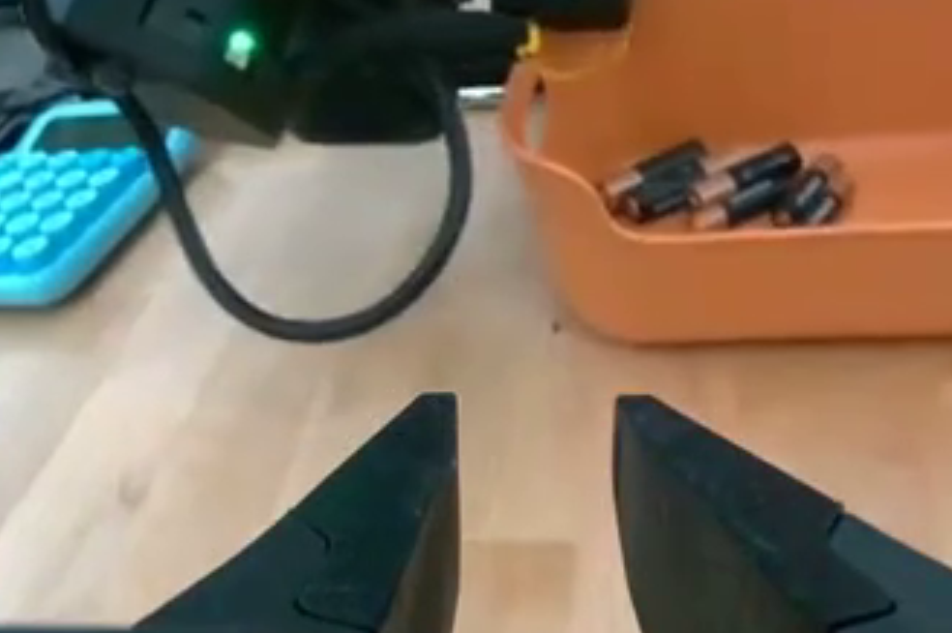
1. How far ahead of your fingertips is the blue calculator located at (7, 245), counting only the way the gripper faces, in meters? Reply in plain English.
The approach depth from the fingertips to the blue calculator located at (7, 245) is about 0.286 m.
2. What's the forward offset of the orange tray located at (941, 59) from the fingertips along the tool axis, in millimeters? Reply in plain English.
Projected onto the approach axis, the distance from the fingertips to the orange tray located at (941, 59) comes to 264 mm.
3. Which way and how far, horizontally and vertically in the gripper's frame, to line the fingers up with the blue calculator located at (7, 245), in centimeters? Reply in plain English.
The in-plane displacement from the gripper axis to the blue calculator located at (7, 245) amounts to 21.1 cm left and 7.3 cm down.
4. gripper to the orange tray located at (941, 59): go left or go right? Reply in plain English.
With respect to the fingers, the orange tray located at (941, 59) is located on the right.
